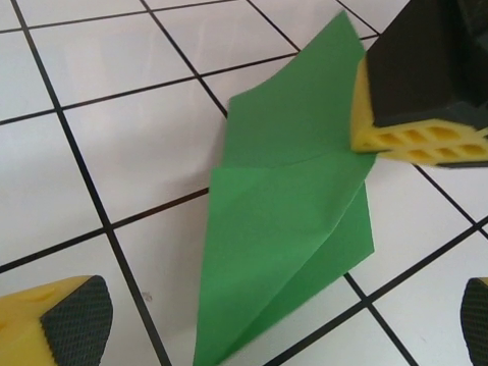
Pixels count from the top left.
In the approach direction, what's the distance between the fingertips and the green paper sheet at column 289, row 222?
Answer:
2.6 inches
